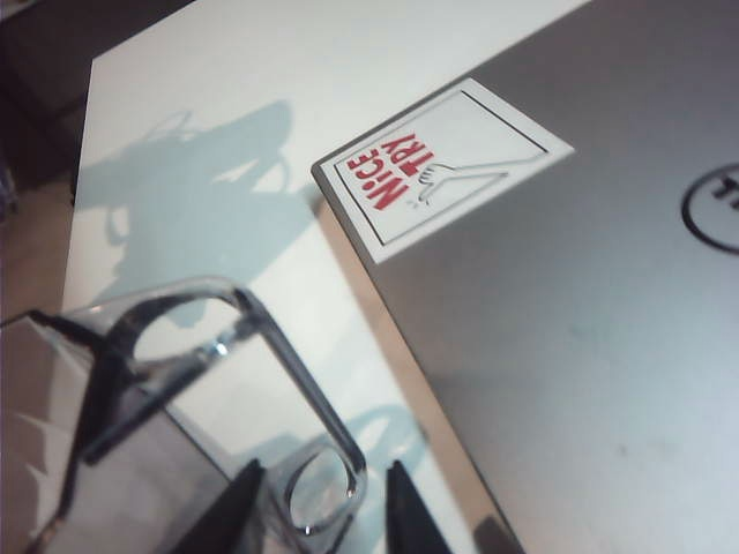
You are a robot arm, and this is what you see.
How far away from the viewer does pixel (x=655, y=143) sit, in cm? 19.3 cm.
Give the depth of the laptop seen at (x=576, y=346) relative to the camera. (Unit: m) 0.153 m.
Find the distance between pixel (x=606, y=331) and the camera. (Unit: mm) 153 mm.
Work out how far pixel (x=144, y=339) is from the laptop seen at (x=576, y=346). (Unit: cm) 21.1 cm.
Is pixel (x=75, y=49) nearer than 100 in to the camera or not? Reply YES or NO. YES.
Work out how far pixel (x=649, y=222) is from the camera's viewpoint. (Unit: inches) 6.8 in.
